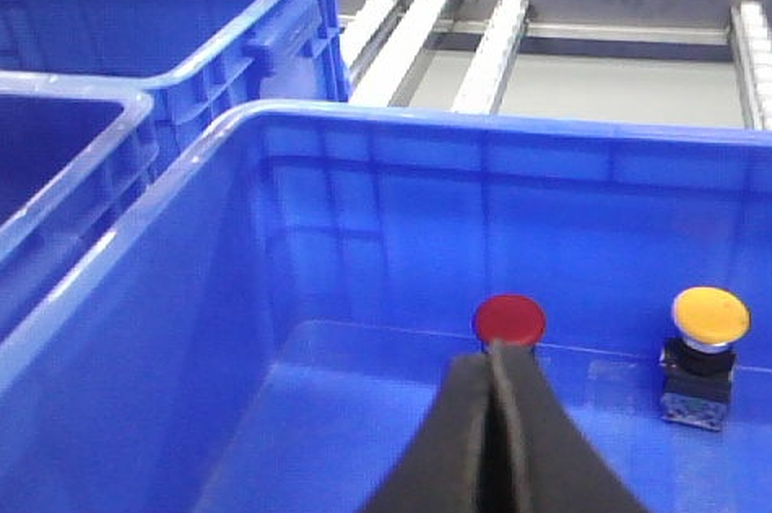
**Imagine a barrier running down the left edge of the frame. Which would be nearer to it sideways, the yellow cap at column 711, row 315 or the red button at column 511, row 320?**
the red button

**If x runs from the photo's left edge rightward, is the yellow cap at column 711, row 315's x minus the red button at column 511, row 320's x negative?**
no

